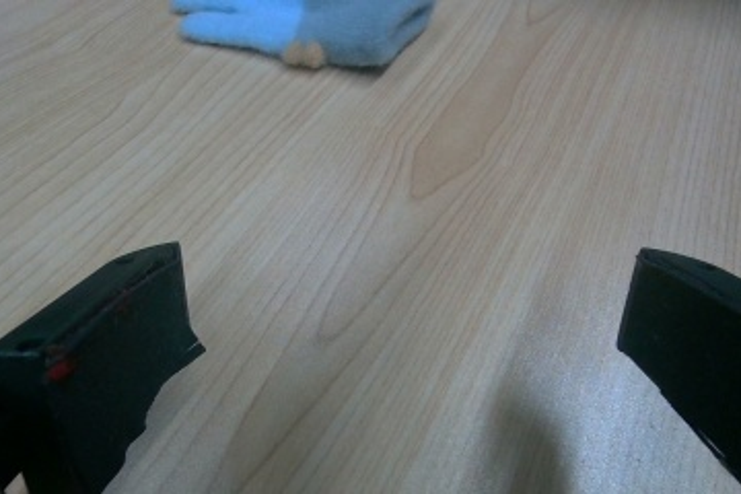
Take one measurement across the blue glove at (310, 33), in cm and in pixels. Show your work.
Actual span ~ 11.0 cm
Opposite edges: (182, 33), (418, 33)
Span in pixels = 418 - 182 = 236 px
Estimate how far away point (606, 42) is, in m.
0.207
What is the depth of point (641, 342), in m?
0.085
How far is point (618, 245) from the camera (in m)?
0.141
